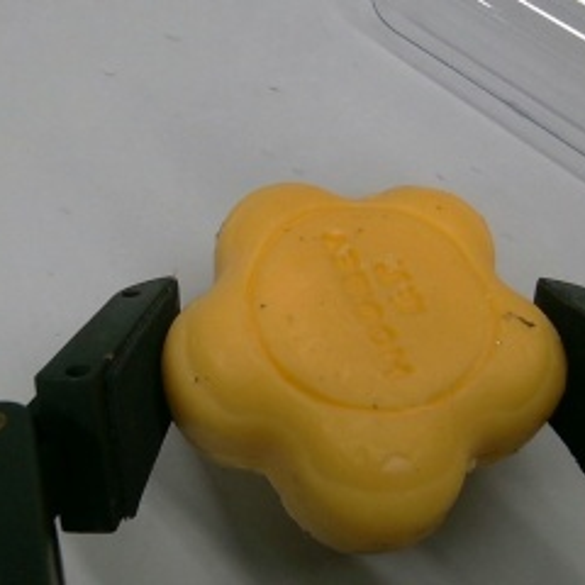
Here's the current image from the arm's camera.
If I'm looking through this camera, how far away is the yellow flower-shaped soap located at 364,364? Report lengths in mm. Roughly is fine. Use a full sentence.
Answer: The depth at the yellow flower-shaped soap located at 364,364 is 68 mm.
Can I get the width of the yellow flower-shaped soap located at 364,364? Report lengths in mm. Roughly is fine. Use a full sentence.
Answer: The yellow flower-shaped soap located at 364,364 measures 51 mm across.
